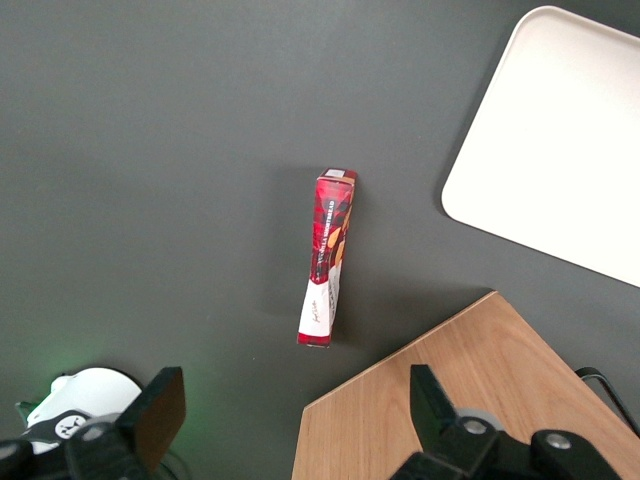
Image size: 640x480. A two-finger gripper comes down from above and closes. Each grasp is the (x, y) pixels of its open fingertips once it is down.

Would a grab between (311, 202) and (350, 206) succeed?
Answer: No

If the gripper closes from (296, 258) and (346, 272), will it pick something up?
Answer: Yes

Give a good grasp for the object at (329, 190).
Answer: [[303, 260], [341, 266]]

